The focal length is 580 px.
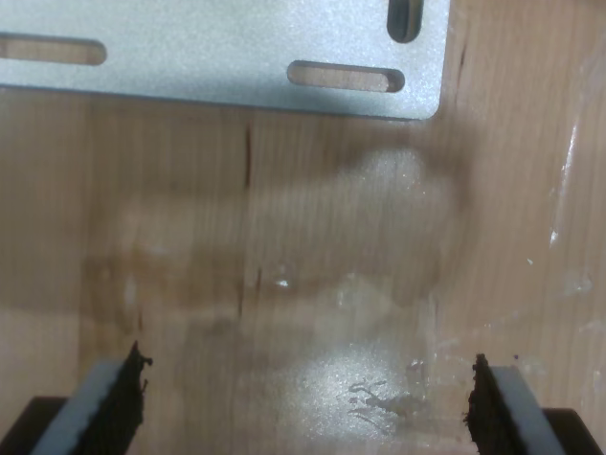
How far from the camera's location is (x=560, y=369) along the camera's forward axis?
179 millimetres

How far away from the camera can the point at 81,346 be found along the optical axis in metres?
0.157

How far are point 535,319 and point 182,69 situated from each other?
0.404 ft

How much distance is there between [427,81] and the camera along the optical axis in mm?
152

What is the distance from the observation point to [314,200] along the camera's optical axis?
0.159 m

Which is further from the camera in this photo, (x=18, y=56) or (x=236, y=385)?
(x=236, y=385)

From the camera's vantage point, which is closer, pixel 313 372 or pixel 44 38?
pixel 44 38

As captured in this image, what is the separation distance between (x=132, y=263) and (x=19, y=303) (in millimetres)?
30

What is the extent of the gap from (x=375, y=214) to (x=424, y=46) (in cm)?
4.6

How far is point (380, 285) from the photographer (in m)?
0.165

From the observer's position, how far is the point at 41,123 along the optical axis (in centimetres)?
14.5

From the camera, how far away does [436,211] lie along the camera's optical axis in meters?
0.164

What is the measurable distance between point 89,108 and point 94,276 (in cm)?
4.3

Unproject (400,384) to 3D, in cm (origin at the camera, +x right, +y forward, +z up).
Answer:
(2.9, 17.2, -4.6)

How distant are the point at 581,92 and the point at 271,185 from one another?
91 mm

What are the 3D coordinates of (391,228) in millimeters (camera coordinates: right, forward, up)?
(25, 163, 0)

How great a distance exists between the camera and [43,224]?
0.149 metres

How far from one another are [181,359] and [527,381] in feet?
0.341

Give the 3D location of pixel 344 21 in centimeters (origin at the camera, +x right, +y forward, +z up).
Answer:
(1.0, 14.8, 5.2)

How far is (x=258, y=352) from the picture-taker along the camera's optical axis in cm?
16.4

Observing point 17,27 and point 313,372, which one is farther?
point 313,372
